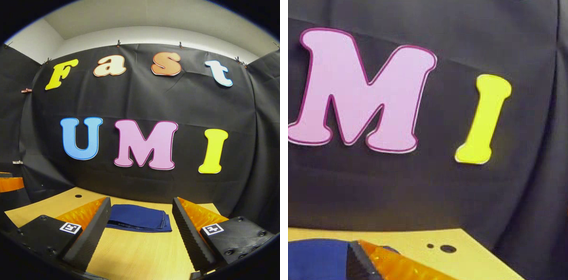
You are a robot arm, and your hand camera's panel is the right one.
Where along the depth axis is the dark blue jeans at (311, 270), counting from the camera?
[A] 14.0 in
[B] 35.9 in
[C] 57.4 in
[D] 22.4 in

[D] 22.4 in

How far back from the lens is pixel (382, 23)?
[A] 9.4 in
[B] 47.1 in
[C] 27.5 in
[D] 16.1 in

[C] 27.5 in

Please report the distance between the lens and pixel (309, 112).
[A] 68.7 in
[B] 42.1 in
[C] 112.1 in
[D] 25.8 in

[D] 25.8 in

